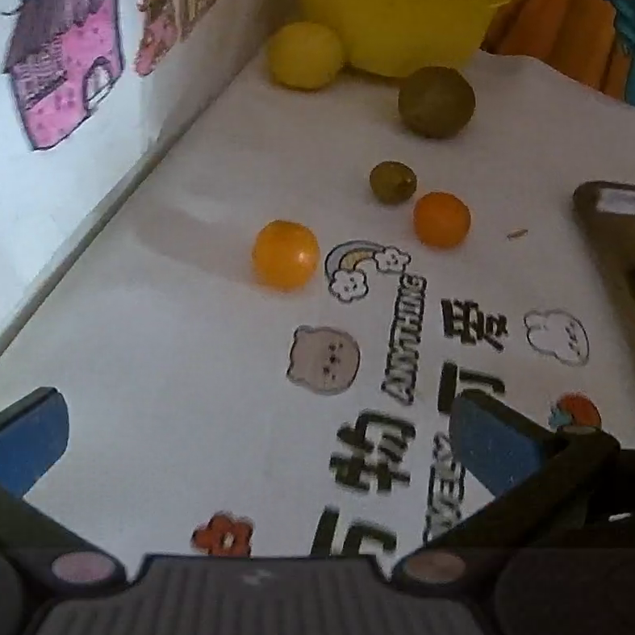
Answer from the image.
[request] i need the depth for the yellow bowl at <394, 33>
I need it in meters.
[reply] It's about 0.451 meters away.
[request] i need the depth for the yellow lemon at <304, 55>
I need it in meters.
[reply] It's about 0.453 meters away.
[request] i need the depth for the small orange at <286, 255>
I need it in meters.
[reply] It's about 0.286 meters away.
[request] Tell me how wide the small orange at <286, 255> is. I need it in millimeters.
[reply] Something like 32 millimeters.
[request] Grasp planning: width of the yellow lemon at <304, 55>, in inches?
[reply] Around 2.5 inches across.
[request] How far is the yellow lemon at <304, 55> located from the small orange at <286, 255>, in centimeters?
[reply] It comes to 22.9 centimeters.
